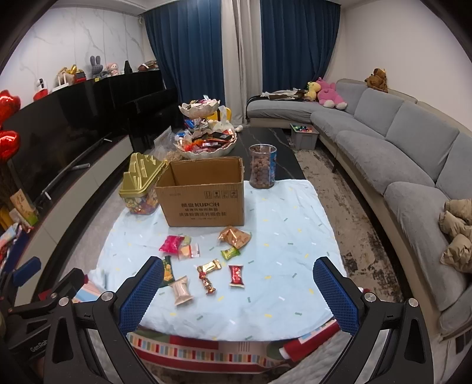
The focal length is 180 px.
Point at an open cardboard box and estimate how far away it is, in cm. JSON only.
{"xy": [203, 195], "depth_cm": 45.6}
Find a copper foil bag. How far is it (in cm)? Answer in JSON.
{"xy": [235, 236], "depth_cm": 46.0}
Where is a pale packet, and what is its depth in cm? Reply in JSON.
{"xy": [181, 291], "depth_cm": 35.8}
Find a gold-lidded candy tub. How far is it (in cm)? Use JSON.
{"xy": [142, 189], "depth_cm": 53.7}
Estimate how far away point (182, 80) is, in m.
2.244
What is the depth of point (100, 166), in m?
1.240
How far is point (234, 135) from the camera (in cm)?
81.9
